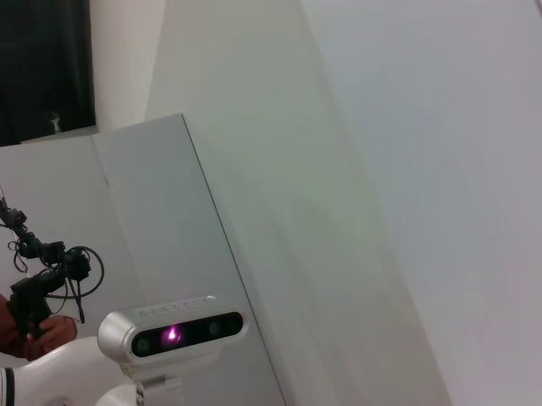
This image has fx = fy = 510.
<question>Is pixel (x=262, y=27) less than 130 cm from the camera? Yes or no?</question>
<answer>Yes</answer>
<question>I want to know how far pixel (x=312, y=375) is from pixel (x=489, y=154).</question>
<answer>89 cm</answer>
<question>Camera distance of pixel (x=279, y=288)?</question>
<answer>132 cm</answer>
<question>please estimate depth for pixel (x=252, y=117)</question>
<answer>118 cm</answer>
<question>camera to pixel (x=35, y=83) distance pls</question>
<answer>357 cm</answer>
